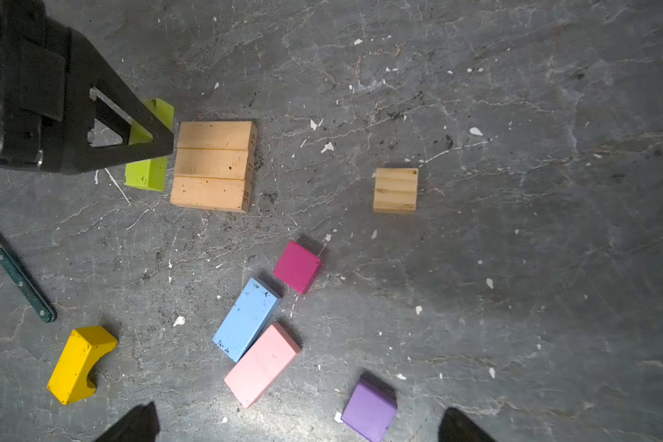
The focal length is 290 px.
If the camera were centred on the small tan cube at (395, 189) and should pan to centre the pink bar at (262, 365), which pan direction would be an error, left or right?
=> right
In the camera view, is neither 'the gripper is right of the yellow block at (79, 365)' nor 'the yellow block at (79, 365) is left of the gripper' false?
=> yes
Which of the lime block at (148, 171) or the magenta cube at (297, 266) has the larger y coordinate if y increases upward in the image?
=> the lime block
Looking through the back of a transparency of this image, is the pink bar at (262, 365) on the left or right of the lime block at (148, 171)?
=> left
If the lime block at (148, 171) were pushed to the right in the image, would it end up nearer the photo's centre?
=> yes
If the camera panned right, would the yellow block at (79, 365)'s distance from the centre of the view grow?
=> yes
